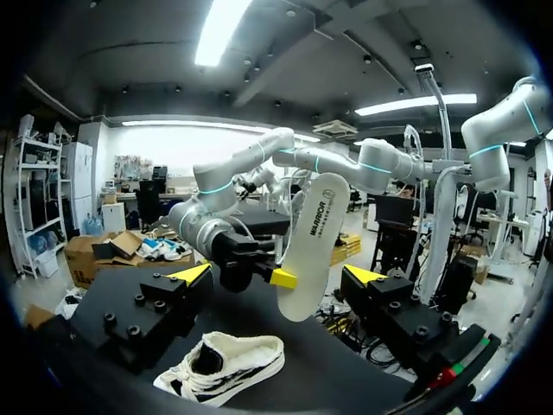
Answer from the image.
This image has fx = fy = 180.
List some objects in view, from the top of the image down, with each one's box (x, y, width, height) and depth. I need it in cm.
- black office chair: [135, 182, 27, 50]; 282.1 cm
- black office chair: [347, 187, 15, 25]; 696.6 cm
- black monitor: [375, 196, 40, 31]; 132.7 cm

